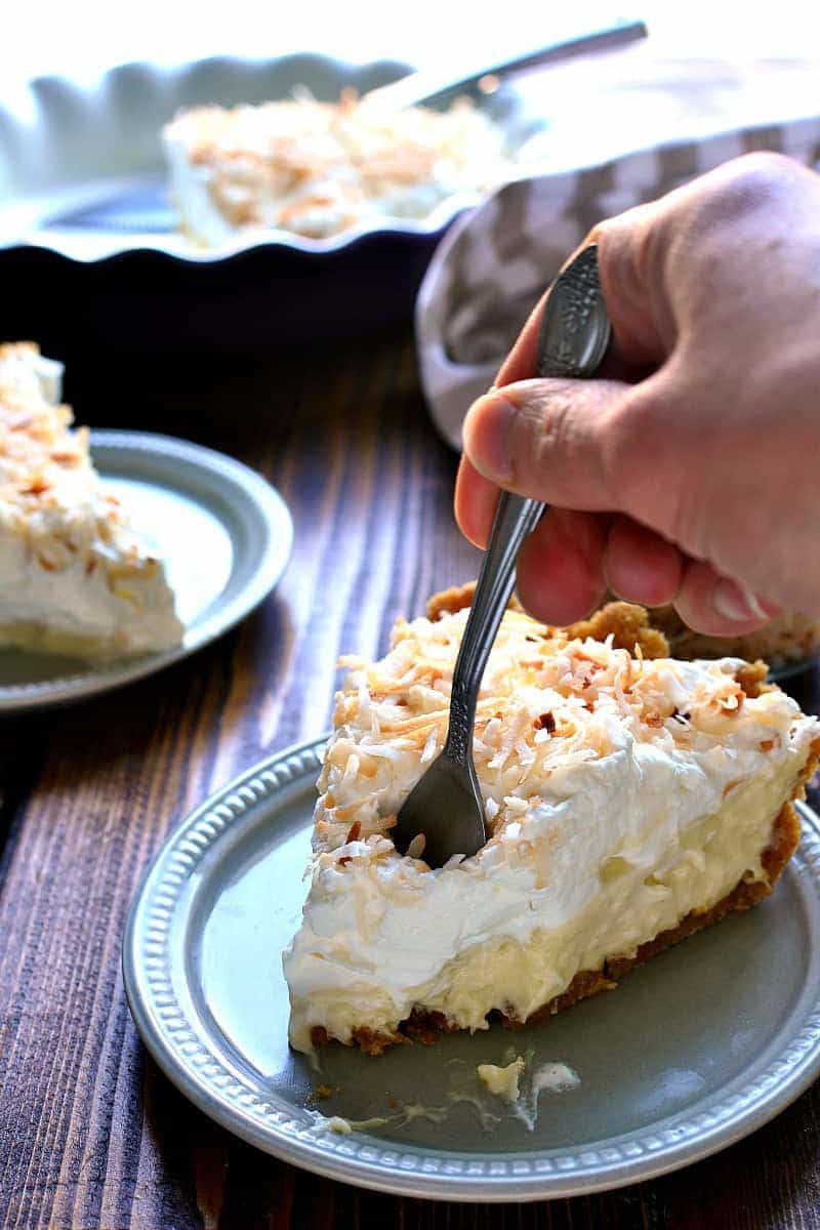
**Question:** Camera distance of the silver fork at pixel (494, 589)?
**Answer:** 505 mm.

